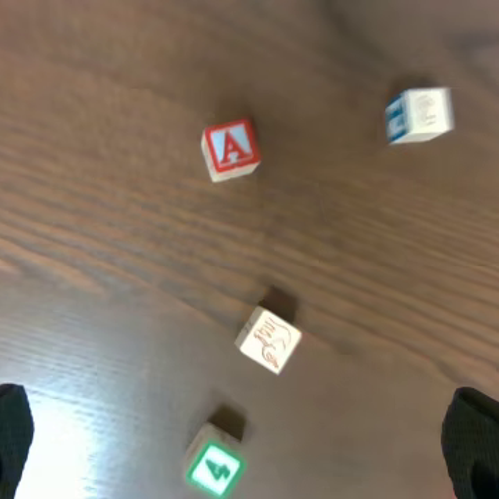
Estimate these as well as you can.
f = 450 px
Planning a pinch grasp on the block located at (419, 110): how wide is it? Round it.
Approximately 0.04 metres
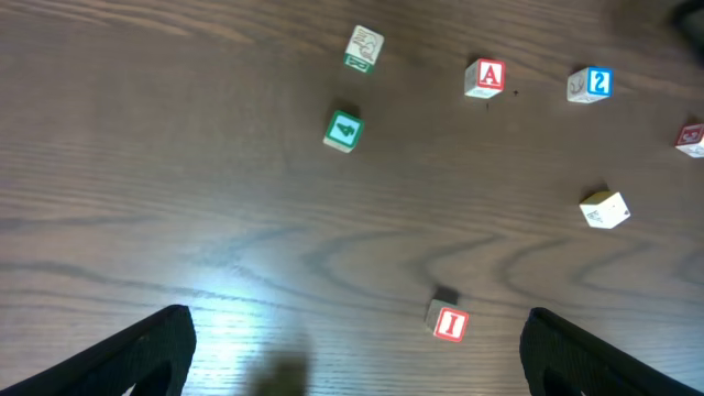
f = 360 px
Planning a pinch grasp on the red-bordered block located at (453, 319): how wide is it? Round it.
Approximately 0.03 metres
